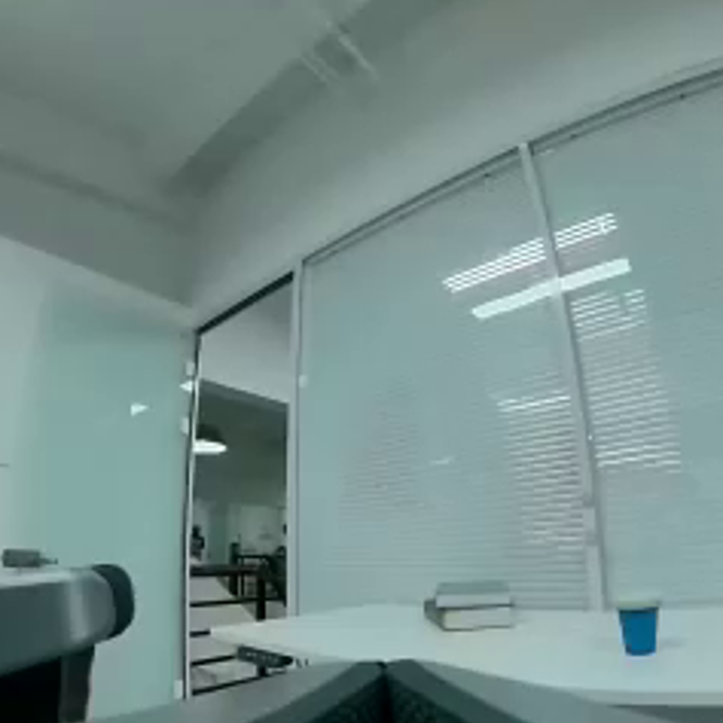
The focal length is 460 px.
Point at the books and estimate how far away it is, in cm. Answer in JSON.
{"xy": [471, 608], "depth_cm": 93.5}
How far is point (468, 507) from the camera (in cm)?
132.6
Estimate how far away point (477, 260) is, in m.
1.469
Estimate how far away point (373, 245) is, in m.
1.783
